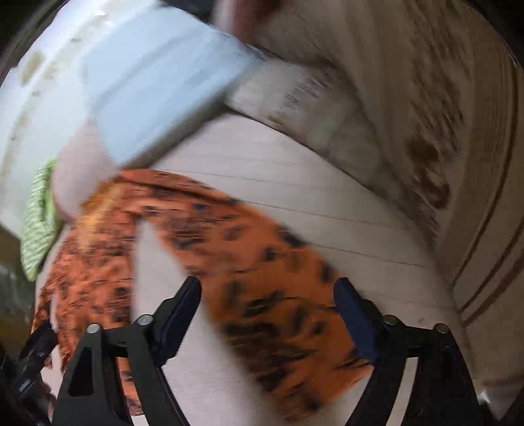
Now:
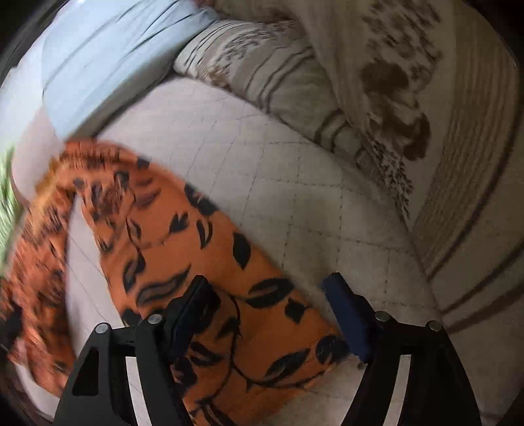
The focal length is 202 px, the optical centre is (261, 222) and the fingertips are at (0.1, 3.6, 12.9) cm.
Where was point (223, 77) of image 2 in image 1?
[284, 123]
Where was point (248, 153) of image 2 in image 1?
[316, 197]
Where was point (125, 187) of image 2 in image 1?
[206, 219]
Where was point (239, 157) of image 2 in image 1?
[309, 200]
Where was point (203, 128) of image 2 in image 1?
[273, 172]
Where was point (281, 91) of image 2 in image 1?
[338, 143]
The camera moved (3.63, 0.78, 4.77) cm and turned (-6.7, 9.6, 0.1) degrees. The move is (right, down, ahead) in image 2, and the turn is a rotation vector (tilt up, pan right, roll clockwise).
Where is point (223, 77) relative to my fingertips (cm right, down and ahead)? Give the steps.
Match in image 1: (284, 123)
Lens distortion: too large to triangulate
Depth by eye ≈ 20.2 cm
Right of the camera ≈ -4.9 cm
Down from the camera ≈ -18.2 cm
Offset = (right, down, depth) - fingertips = (-4.9, -18.2, 20.2) - (0.1, 3.6, 12.9) = (-5.0, -21.8, 7.3) cm
Would the fingertips close on that exact spot? no
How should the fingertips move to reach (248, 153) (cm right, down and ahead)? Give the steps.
Match in image 1: (316, 197)
Lens distortion: small
Corrected for the turn = (316, 197) rotated by (6.7, -9.6, -0.1) degrees = (282, 174)
Parallax in x = 282 - 248 = 34 px
Pixels from centre = 282 - 261 = 21 px
Depth = (focal length · move right - pixels from centre · move ahead) / parallax = (202 · 3.63 - 21 · 4.77) / 34 = (733.26 - 100.17) / 34 = 633.09 / 34 = 18.6 cm
Right of the camera ≈ -1.3 cm
Down from the camera ≈ -6.7 cm
Offset = (right, down, depth) - fingertips = (-1.3, -6.7, 18.6) - (0.1, 3.6, 12.9) = (-1.4, -10.3, 5.7) cm
Would the fingertips close on that exact spot? no
